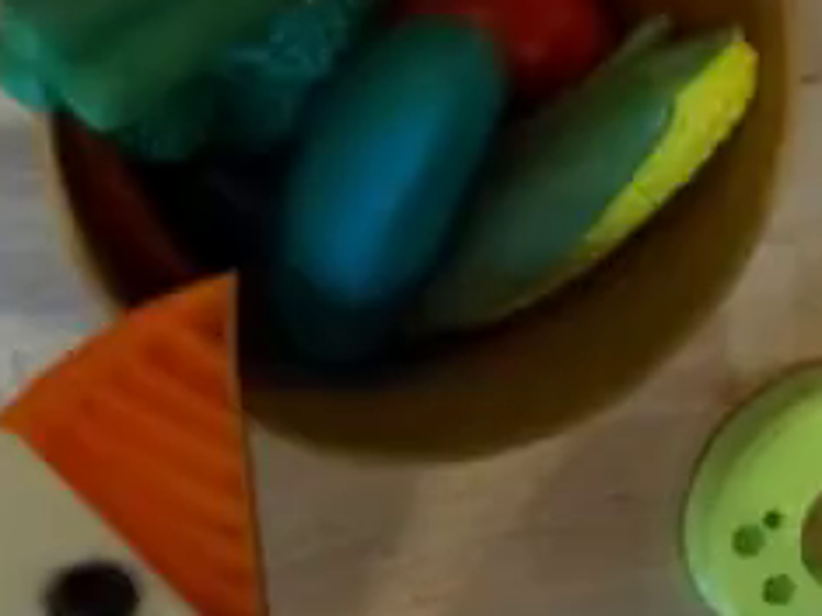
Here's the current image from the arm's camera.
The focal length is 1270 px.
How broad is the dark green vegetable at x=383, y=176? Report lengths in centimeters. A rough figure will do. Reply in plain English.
Width-wise, the dark green vegetable at x=383, y=176 comes in at 3 cm.
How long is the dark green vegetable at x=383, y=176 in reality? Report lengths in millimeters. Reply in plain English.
The physical length of the dark green vegetable at x=383, y=176 comes to roughly 73 mm.
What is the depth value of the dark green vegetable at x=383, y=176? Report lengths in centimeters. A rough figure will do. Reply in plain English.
The z-distance from the camera to the dark green vegetable at x=383, y=176 is 23 cm.
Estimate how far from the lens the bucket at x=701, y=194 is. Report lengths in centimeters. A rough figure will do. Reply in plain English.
Measured from the camera, the bucket at x=701, y=194 is 25 cm away.
